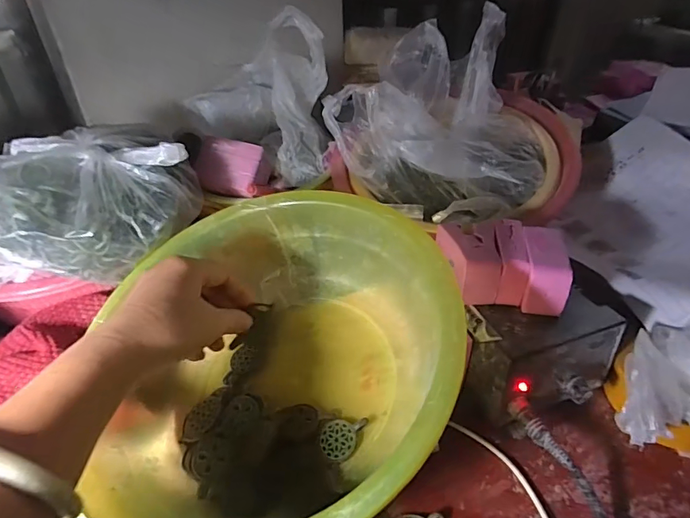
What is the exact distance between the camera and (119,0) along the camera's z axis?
2.970ft

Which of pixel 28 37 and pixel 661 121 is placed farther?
pixel 28 37

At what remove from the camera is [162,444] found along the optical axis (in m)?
0.348

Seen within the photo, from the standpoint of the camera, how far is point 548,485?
0.343 metres

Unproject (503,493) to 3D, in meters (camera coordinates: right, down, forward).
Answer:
(0.119, 0.176, 0.339)

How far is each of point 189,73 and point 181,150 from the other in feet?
2.523

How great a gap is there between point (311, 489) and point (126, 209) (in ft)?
0.828

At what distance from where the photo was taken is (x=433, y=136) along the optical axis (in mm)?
481

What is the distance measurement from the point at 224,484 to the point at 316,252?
19.8 cm

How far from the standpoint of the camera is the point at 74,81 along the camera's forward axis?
3.204 ft

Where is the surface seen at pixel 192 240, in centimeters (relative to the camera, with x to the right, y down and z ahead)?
(-13.1, -1.6, 39.1)

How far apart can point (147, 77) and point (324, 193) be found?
825mm

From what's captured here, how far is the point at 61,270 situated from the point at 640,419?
0.441 meters

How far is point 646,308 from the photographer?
393 millimetres

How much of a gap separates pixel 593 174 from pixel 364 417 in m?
0.407

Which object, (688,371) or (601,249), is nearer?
(688,371)

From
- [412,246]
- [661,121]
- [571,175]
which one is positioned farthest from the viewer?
[661,121]

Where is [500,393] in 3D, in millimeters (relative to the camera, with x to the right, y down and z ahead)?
(119, 102, 344)

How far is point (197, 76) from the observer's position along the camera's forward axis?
3.426ft

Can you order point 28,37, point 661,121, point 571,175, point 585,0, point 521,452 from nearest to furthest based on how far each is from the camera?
point 521,452
point 571,175
point 661,121
point 28,37
point 585,0

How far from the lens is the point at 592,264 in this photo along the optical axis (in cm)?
43.1

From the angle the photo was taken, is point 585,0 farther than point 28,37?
Yes

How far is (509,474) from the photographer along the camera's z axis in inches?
13.77
